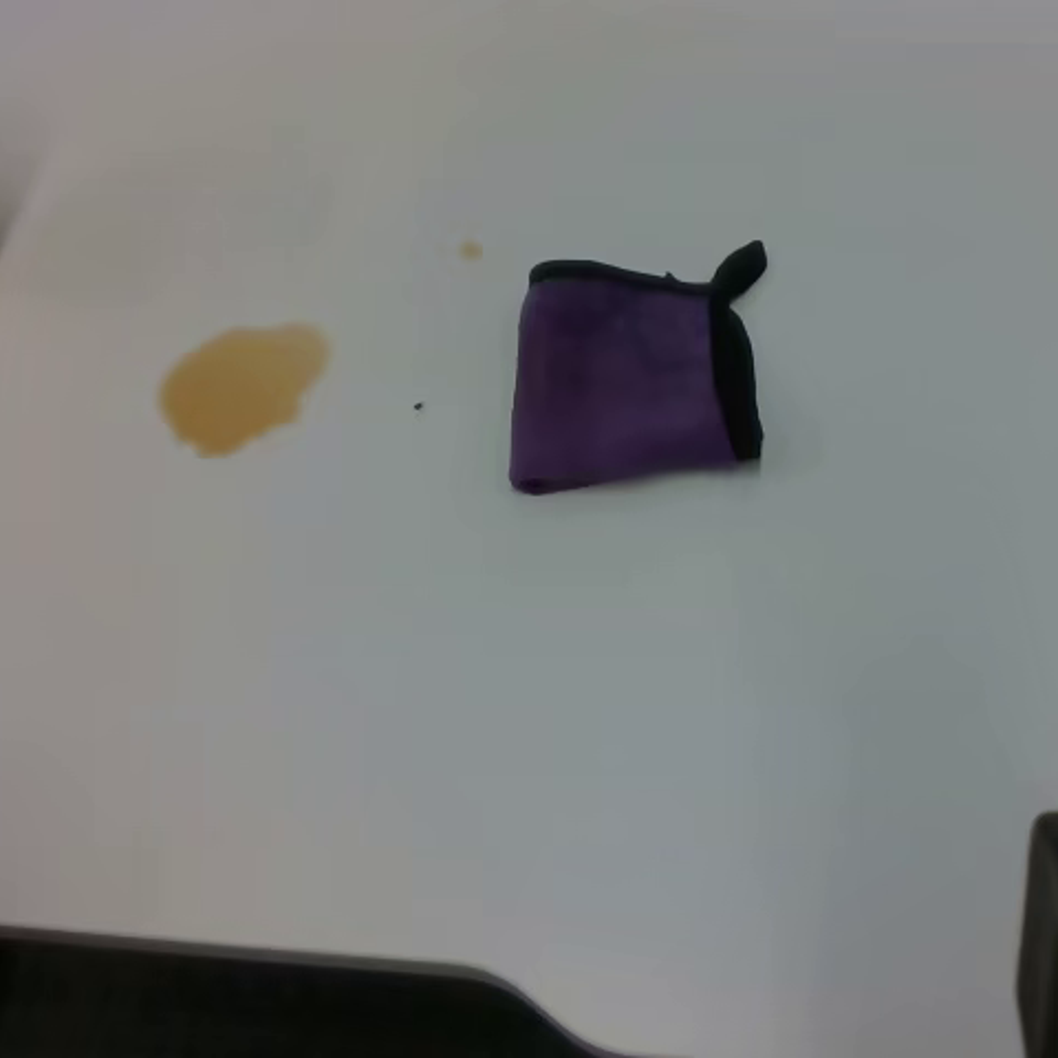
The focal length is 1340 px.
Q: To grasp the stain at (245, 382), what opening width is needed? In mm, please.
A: 77 mm
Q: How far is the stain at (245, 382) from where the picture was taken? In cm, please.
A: 60.1 cm
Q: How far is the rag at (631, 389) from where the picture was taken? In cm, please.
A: 57.3 cm
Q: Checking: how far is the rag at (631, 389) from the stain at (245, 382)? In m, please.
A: 0.175 m
